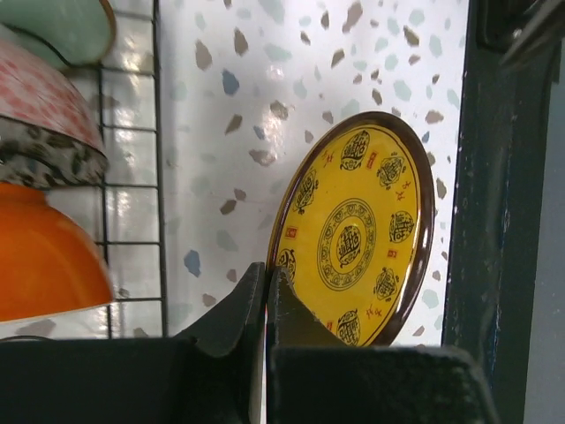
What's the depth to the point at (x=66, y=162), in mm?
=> Maybe 199 millimetres.
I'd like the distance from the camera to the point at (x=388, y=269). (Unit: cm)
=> Somewhere near 23.5 centimetres.
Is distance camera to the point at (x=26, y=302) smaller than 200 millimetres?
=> Yes.
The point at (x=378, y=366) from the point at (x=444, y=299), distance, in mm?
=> I get 333 millimetres.
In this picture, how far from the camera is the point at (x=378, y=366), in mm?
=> About 32 millimetres from the camera.
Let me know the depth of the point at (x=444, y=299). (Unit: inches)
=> It's 12.8 inches away.
